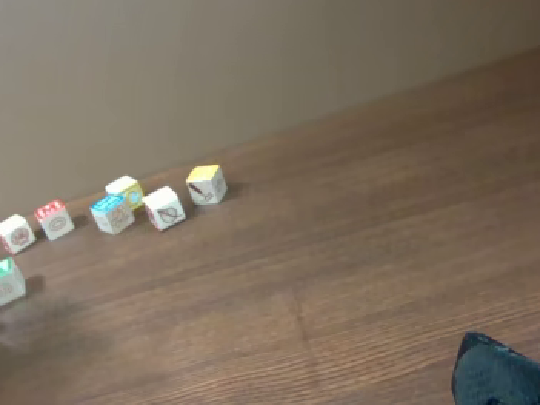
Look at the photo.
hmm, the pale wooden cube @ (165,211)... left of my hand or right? left
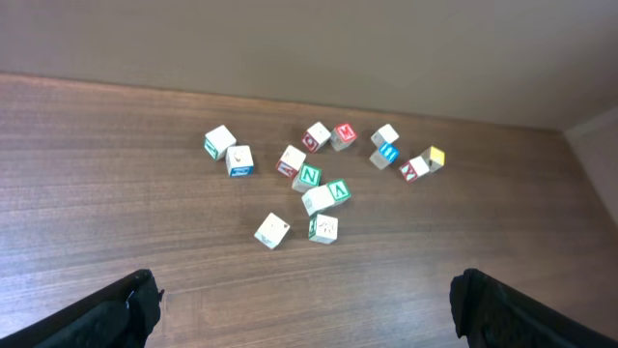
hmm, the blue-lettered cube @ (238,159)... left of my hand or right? left
